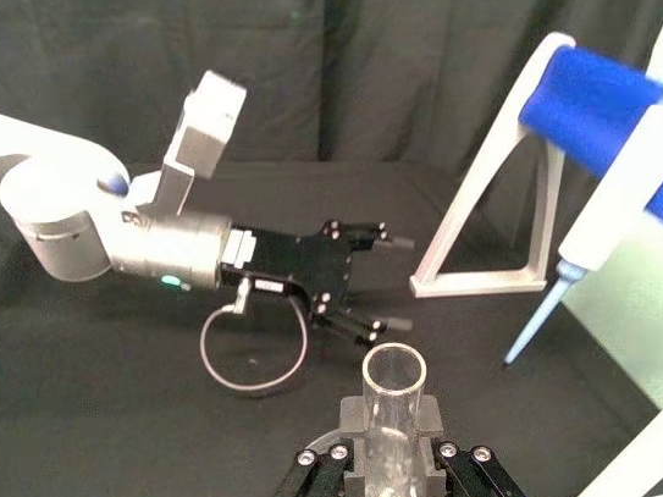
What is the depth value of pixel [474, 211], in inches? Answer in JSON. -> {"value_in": 28.2}
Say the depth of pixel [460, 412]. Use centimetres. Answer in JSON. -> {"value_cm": 41.5}
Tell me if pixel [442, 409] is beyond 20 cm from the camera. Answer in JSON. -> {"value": true}
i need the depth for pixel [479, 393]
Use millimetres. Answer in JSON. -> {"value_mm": 434}
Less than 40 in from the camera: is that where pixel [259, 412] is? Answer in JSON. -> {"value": true}
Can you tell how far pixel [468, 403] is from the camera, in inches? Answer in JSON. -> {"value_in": 16.7}
